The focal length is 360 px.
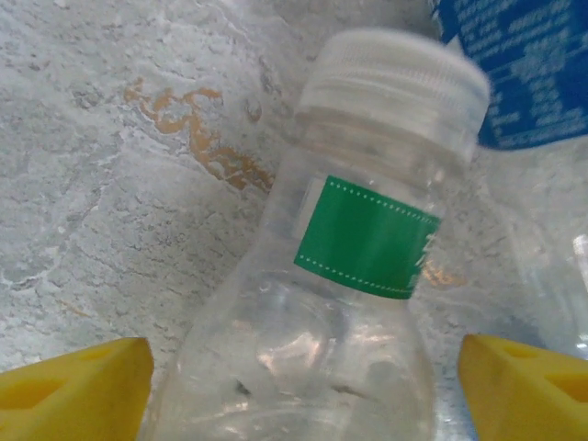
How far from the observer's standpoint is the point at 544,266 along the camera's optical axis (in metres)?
0.127

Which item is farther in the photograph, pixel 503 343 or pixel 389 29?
pixel 389 29

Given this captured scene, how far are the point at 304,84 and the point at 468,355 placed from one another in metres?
0.087

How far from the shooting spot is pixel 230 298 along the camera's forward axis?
114mm

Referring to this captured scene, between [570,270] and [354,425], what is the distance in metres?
0.096

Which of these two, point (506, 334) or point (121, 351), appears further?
point (506, 334)

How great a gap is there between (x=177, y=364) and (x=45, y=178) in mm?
69

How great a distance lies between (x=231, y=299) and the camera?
0.373 feet

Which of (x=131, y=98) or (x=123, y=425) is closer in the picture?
(x=123, y=425)

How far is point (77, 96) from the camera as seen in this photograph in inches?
3.99

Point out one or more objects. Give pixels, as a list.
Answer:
- clear plastic bottle (358,277)

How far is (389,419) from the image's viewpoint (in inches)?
5.12

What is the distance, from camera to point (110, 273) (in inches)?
4.34

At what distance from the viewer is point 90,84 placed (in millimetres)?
101

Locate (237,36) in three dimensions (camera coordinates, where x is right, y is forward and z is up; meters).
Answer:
(-0.018, 0.104, 0.054)

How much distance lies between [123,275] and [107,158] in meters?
0.036

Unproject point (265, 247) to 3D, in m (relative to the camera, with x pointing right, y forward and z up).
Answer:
(-0.010, 0.114, -0.008)

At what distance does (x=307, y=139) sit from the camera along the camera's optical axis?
0.107 m
